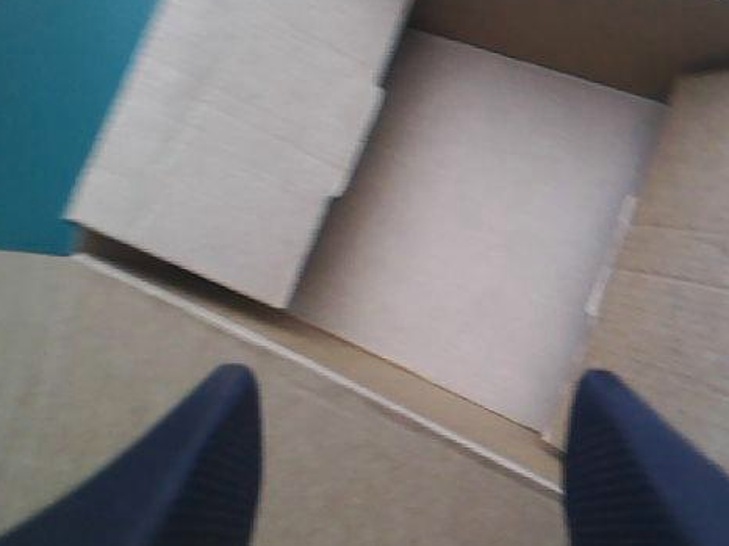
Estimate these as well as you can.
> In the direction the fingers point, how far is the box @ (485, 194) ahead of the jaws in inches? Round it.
11 inches
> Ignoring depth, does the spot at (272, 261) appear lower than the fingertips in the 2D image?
No
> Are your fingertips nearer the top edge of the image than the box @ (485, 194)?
No
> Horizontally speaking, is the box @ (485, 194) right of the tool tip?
Yes
